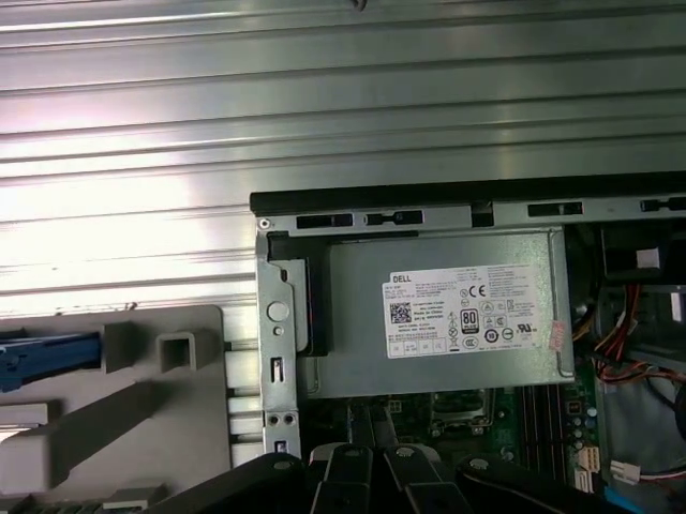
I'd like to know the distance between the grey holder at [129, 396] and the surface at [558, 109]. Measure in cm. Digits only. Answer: 43.6
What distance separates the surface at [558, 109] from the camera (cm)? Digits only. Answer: 37.8
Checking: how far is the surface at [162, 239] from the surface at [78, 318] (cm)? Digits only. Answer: 9.9
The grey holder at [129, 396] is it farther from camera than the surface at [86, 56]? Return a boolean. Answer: False
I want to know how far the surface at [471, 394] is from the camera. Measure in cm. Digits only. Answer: 34.2
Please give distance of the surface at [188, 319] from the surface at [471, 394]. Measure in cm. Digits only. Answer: 24.5
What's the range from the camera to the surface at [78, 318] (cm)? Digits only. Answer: 36.4
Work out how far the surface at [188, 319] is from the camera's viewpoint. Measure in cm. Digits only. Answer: 36.3
